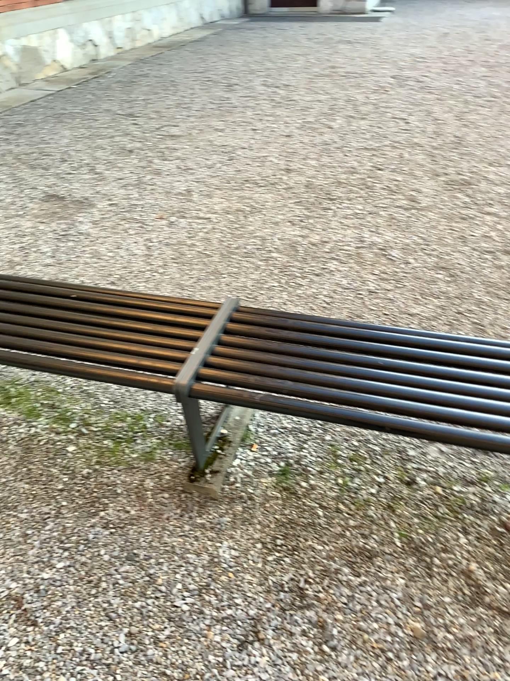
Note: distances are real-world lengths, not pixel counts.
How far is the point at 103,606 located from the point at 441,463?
1.21m

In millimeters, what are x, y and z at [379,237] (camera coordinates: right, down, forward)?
(813, -621, 3623)

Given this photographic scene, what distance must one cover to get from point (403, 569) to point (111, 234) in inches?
113

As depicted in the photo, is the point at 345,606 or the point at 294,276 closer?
the point at 345,606

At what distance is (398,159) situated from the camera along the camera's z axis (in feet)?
16.4

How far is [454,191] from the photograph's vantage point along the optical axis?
4.23 metres

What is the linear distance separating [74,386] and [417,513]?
1.49 metres

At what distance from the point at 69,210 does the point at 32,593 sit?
3091 mm

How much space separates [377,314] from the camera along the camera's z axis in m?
2.84

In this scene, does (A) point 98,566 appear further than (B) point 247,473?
No

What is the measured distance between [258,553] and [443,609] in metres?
0.55

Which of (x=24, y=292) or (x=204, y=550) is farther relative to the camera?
(x=24, y=292)

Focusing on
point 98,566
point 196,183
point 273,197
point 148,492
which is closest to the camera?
point 98,566

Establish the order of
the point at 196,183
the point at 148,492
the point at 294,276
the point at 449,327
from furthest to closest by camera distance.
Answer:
the point at 196,183
the point at 294,276
the point at 449,327
the point at 148,492

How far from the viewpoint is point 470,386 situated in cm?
165

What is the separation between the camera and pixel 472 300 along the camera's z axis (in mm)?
2939

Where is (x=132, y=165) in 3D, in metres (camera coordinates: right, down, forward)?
(-1.08, -1.49, 5.00)

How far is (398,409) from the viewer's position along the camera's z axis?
1568 millimetres

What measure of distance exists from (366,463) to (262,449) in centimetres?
38

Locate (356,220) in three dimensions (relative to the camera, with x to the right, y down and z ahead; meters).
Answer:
(0.70, -0.77, 3.85)

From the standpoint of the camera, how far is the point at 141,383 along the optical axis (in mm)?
1689

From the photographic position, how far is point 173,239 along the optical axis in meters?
3.68

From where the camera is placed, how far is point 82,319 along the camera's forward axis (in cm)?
200
